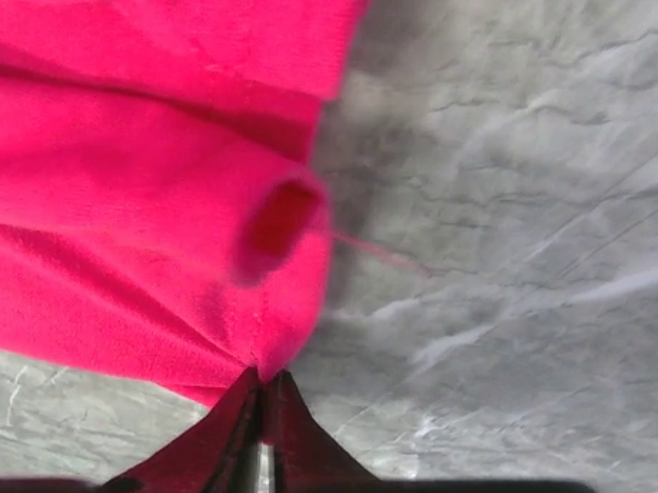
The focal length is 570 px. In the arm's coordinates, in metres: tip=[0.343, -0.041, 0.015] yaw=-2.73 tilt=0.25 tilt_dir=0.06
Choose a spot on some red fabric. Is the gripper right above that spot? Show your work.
Red fabric: pixel (63, 177)
Spot straight below the gripper: (269, 372)
Error right in the picture ~ -0.035 m
Error up in the picture ~ 0.061 m
Picture right, in the arm's axes = (cos(yaw), sin(yaw)) = (cos(-2.73), sin(-2.73)) = (-0.916, -0.400)
Picture up, in the arm's axes = (-sin(yaw), cos(yaw)) = (0.400, -0.916)
Move = error right * picture right + error up * picture up = -0.035 * (-0.916, -0.400) + 0.061 * (0.400, -0.916) = (0.056, -0.042) m
New position = tip + move = (0.343, -0.041) + (0.056, -0.042) = (0.399, -0.083) m
Distance to move = sqrt(0.056**2 + (-0.042)**2) = 0.070 m
Lined up (within 0.02 m)? 0.070 >= 0.02, so no
